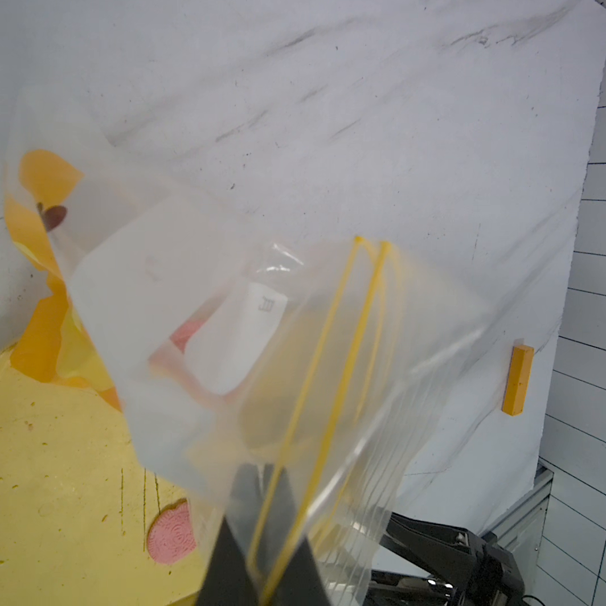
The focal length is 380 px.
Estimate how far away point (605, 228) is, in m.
0.599
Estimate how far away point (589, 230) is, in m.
0.615
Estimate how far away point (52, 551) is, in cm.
23.9
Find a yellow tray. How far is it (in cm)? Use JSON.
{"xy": [70, 502], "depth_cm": 24.0}
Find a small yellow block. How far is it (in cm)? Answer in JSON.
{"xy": [522, 353], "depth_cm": 52.9}
